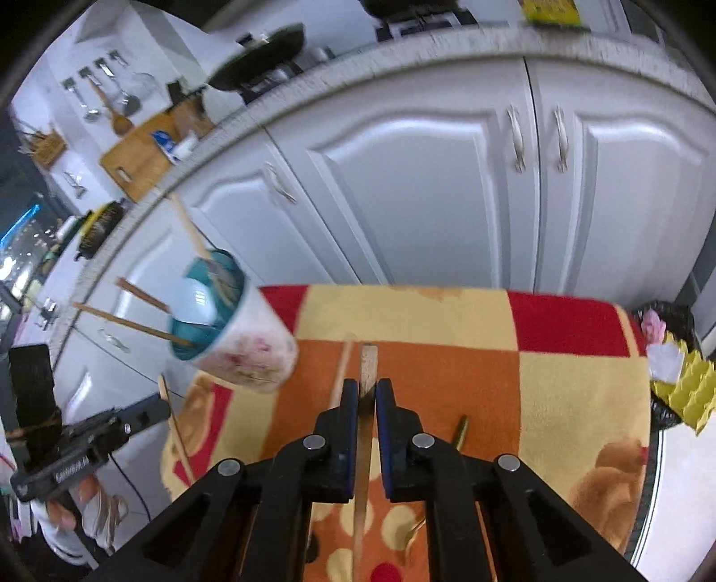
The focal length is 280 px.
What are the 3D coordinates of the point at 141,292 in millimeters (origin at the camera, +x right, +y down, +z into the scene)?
(-245, -28, 236)

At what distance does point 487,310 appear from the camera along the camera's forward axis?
0.853 feet

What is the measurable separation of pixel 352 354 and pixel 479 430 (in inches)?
6.08

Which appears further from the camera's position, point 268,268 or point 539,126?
point 268,268

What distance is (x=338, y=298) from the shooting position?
357mm

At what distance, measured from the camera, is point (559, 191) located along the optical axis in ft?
1.09

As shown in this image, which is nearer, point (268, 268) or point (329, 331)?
point (329, 331)

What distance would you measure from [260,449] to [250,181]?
0.53 m

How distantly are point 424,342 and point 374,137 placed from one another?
0.34 meters

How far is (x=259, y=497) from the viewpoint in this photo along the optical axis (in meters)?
0.06

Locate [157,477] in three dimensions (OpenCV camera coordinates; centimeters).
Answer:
(-65.4, 51.4, 59.4)

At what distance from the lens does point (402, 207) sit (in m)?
0.49

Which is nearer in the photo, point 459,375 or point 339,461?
point 339,461

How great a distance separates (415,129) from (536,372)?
1.210 feet

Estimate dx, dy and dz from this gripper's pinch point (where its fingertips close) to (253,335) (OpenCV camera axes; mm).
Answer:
(-106, -20, 127)

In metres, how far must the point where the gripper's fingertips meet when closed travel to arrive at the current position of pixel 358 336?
0.18

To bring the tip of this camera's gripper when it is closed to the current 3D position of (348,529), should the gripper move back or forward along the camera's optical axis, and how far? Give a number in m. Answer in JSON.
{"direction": "forward", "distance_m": 0.060}

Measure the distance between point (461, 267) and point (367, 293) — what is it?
329mm

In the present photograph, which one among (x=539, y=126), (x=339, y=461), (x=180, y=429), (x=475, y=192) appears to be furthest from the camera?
(x=475, y=192)

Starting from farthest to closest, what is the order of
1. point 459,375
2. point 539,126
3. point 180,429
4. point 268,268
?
point 268,268
point 180,429
point 539,126
point 459,375

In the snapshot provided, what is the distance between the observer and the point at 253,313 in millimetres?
254

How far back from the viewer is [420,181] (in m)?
0.43

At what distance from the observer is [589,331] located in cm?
19.8

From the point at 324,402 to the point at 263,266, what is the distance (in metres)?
0.66

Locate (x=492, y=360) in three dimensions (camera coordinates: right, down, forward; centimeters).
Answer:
(12.1, 3.9, 23.1)

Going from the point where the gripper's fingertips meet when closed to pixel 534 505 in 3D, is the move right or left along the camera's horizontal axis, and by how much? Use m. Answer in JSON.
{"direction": "right", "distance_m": 0.046}

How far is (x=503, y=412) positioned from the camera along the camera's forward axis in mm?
202
